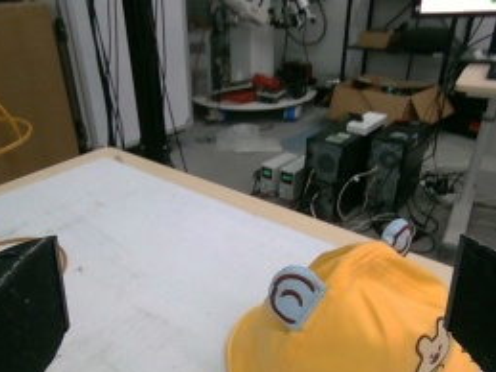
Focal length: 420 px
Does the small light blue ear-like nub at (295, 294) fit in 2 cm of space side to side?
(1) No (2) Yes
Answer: 1
